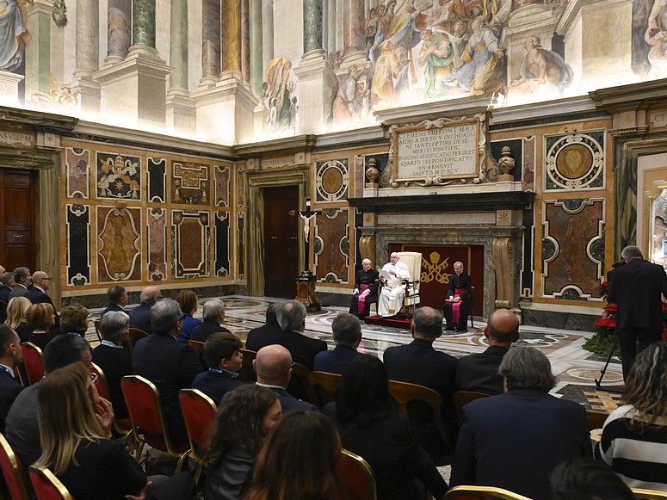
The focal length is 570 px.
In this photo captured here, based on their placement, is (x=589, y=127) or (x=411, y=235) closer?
(x=589, y=127)

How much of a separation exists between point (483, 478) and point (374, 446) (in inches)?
17.2

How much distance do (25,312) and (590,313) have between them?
847 centimetres

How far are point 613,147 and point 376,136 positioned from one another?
14.8 feet

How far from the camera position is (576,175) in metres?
9.82

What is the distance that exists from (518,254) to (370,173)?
3.37m

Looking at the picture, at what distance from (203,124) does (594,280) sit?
973 cm

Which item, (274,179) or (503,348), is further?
(274,179)

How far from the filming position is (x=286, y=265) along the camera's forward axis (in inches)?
555

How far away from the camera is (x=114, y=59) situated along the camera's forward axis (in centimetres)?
1227

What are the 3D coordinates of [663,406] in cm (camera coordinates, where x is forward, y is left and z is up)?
(222, -124, -59)

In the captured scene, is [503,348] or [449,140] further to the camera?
[449,140]

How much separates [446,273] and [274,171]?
16.3 ft

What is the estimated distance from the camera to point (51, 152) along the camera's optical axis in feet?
36.1

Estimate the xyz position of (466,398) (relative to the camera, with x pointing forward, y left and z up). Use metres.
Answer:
(3.15, -0.73, -0.81)

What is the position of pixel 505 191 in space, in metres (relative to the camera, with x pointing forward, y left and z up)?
(10.33, -3.02, 1.03)

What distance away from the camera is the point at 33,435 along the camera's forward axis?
7.97ft

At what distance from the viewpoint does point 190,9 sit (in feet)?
46.8

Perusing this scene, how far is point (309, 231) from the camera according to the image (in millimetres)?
13015

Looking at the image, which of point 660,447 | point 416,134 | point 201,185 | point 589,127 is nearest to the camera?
point 660,447

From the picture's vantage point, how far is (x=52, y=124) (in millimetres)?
10818

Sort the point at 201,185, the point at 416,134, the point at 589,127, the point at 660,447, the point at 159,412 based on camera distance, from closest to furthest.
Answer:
the point at 660,447 → the point at 159,412 → the point at 589,127 → the point at 416,134 → the point at 201,185

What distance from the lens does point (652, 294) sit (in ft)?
19.0
